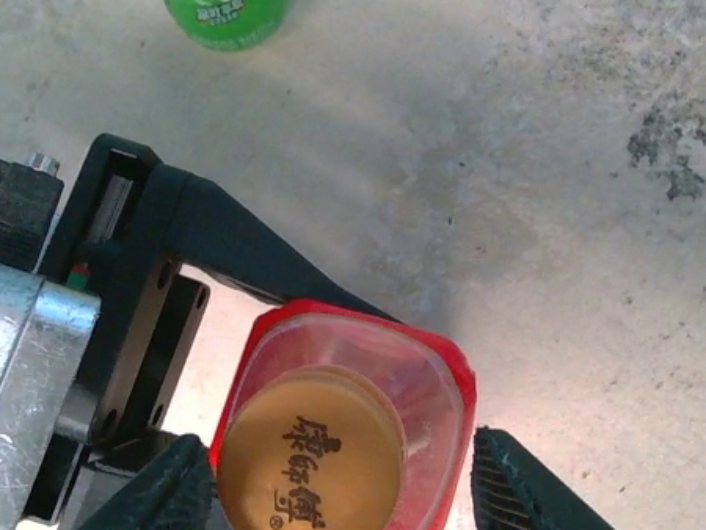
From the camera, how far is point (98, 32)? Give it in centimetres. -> 36.1cm
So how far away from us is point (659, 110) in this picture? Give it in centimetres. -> 32.2cm
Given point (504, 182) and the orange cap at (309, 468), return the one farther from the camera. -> Point (504, 182)
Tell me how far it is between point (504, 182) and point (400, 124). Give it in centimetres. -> 6.4cm
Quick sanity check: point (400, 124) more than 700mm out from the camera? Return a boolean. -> False
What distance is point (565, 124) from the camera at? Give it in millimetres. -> 325mm
